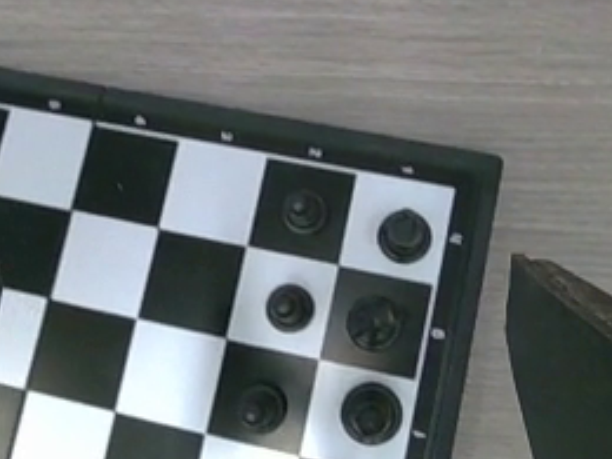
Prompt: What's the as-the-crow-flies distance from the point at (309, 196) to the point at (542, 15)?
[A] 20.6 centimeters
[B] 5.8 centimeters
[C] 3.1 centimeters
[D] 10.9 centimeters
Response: D

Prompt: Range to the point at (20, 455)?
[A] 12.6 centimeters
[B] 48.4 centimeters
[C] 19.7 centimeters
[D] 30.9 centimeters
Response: D

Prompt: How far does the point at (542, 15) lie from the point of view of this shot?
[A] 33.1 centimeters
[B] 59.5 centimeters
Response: A

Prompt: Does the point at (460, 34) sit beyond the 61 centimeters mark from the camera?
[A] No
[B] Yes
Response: A

